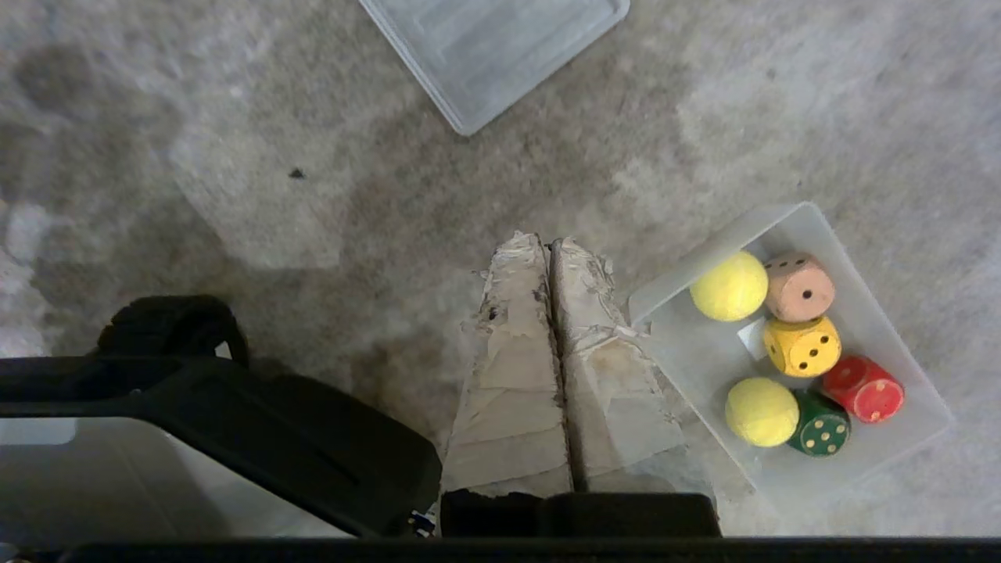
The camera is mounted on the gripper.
Locate any balls and estimate the distance from the camera (millimeters).
(730,287), 424 mm
Report the depth value at the dice at (802,346). Give it in millimeters.
442 mm.
Point to any box, then give the depth in millimeters.
(877,454), 460 mm
